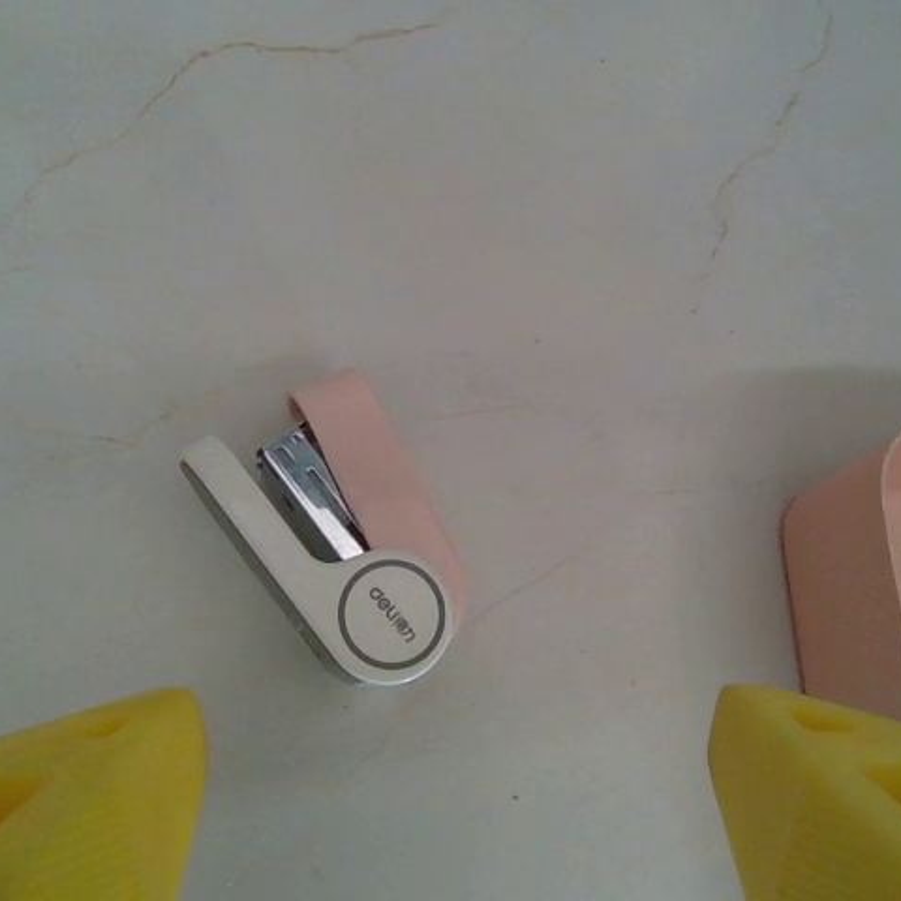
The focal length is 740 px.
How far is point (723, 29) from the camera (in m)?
0.248
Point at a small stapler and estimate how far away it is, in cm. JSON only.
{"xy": [335, 524], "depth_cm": 15.0}
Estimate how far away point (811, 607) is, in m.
0.180
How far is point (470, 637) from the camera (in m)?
0.171
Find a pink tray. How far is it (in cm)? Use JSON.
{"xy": [888, 545], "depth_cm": 15.2}
